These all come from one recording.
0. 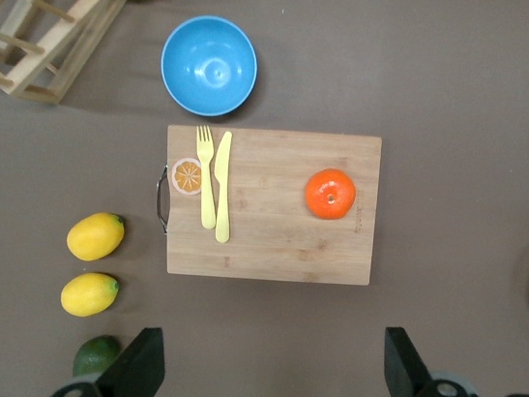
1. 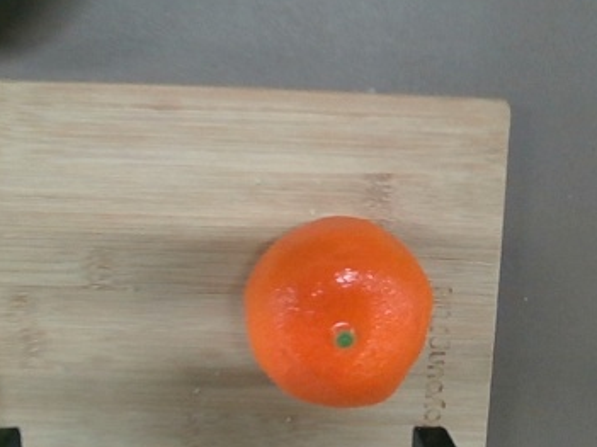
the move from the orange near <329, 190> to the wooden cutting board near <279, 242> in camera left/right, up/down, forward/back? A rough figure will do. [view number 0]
7 centimetres left, 8 centimetres down, 7 centimetres forward
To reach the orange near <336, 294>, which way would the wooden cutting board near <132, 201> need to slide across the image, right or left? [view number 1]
right
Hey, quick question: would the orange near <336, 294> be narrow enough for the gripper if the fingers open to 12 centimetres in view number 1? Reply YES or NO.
YES
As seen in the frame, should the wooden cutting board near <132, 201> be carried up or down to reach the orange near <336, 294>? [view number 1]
down
